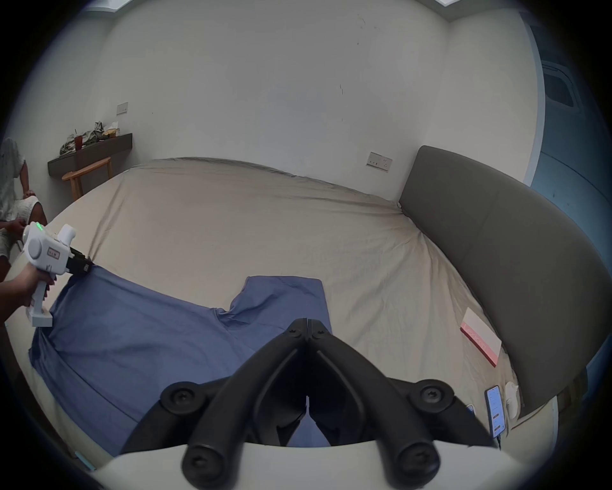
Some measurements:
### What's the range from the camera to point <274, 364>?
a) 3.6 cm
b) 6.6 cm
b

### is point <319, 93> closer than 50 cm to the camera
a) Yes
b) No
b

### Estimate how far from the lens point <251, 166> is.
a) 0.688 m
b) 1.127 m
b

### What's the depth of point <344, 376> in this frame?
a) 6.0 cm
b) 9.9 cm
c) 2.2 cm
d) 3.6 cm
a

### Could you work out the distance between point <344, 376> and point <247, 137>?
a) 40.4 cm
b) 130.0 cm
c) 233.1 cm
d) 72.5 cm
b

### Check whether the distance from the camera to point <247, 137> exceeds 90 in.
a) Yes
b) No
b

